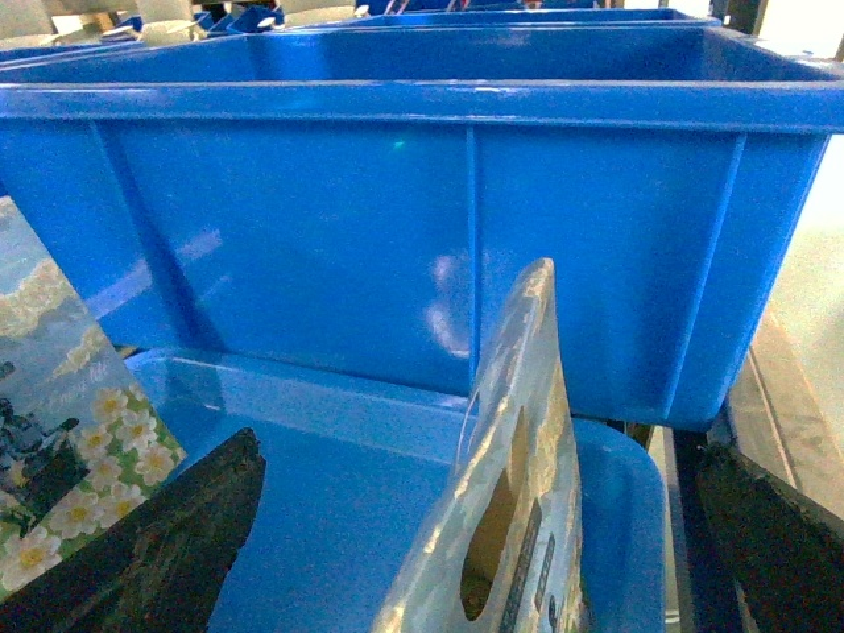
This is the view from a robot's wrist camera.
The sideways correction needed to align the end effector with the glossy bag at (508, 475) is 6 mm to the right.
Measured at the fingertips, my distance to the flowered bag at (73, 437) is 232 mm.
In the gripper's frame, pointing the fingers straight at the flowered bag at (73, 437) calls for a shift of 179 mm to the left and 99 mm down.
